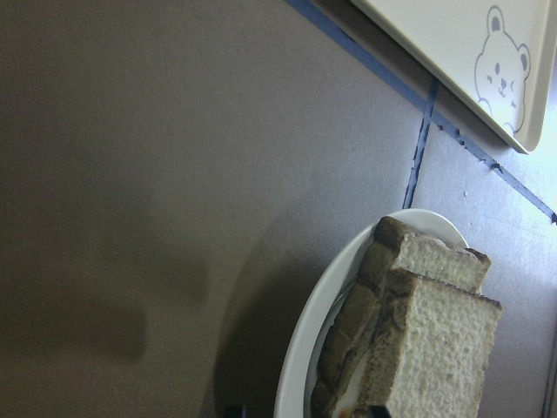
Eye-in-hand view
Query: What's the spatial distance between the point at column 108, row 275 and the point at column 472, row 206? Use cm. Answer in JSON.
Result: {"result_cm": 30.2}
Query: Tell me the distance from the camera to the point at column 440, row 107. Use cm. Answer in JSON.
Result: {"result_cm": 30.5}
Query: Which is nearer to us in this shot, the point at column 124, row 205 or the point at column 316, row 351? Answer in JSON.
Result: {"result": "point at column 124, row 205"}
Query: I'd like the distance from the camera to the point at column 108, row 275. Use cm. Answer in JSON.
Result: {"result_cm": 16.4}
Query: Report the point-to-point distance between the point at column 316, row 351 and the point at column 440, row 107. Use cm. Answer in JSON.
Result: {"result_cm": 20.5}
